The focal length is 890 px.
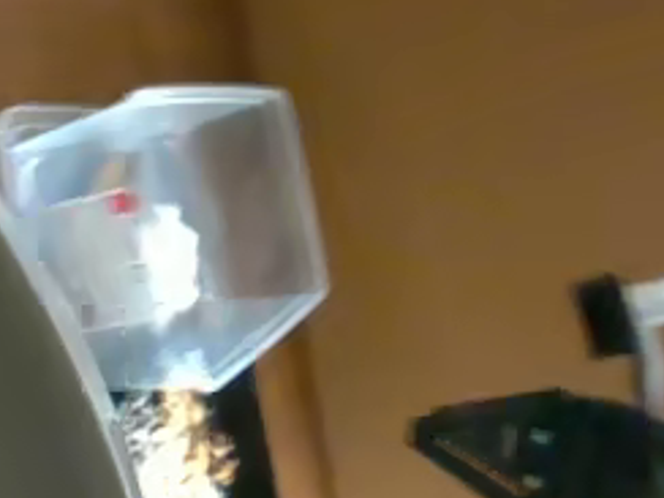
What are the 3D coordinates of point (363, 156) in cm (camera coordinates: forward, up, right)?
(105.6, 10.5, 3.0)

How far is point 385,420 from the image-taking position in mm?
1080

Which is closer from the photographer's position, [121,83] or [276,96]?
[121,83]

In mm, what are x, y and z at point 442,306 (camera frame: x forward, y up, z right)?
(1047, -67, 120)

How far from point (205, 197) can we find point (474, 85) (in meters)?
0.350

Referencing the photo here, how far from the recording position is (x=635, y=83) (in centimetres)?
97.2

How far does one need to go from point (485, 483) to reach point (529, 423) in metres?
0.036

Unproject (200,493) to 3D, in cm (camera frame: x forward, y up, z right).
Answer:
(71.2, -20.2, -10.9)

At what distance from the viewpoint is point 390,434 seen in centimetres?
108.2

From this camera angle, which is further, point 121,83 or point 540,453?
point 121,83

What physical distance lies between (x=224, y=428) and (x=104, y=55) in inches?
13.39

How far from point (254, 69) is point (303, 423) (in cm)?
42.1

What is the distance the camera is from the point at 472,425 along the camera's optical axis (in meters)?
0.444

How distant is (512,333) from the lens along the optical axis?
1030mm

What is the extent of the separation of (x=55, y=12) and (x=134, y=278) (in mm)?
245

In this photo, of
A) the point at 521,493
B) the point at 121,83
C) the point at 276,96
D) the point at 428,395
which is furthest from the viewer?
the point at 428,395

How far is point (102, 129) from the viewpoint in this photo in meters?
0.521

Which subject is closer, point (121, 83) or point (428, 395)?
point (121, 83)

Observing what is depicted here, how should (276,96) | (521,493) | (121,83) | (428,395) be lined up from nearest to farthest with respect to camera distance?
(521,493), (121,83), (276,96), (428,395)

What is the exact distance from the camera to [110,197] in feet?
1.664

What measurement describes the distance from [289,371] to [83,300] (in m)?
0.500

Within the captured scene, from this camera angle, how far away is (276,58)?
3.521 feet

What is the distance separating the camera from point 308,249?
0.811 metres
